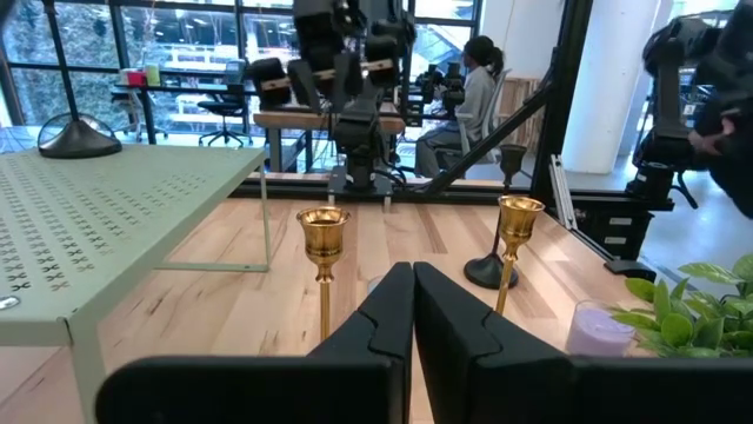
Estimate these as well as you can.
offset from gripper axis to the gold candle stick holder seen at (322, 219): Left by 2 inches, down by 1 inch.
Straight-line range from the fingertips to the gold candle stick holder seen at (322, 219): 5 inches.
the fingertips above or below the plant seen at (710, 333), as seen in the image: Above.
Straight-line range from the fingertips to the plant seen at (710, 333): 8 inches.
